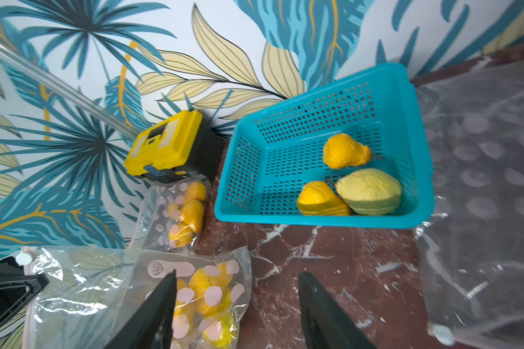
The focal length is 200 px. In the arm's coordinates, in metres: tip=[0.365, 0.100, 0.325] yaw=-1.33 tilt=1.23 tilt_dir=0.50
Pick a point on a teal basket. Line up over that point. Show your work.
Teal basket: pixel (366, 107)
Where the gripper would land: (363, 325)
Gap right in the image ≈ 0.131 m
Gap up in the image ≈ 0.317 m
Image right, in the arm's axes = (cos(yaw), sin(yaw)) = (cos(-1.33), sin(-1.33)) = (0.238, -0.971)
Image up, in the arm's axes = (-sin(yaw), cos(yaw)) = (0.971, 0.238)
Move = gap right * image right + gap up * image up = 0.131 * (0.238, -0.971) + 0.317 * (0.971, 0.238) = (0.339, -0.052) m
Goal = tip + move = (0.365, 0.100) + (0.339, -0.052) = (0.704, 0.048) m
Length of the move = sqrt(0.339^2 + (-0.052)^2) = 0.343 m
Already lined up (within 0.02 m)? 0.343 >= 0.02, so no
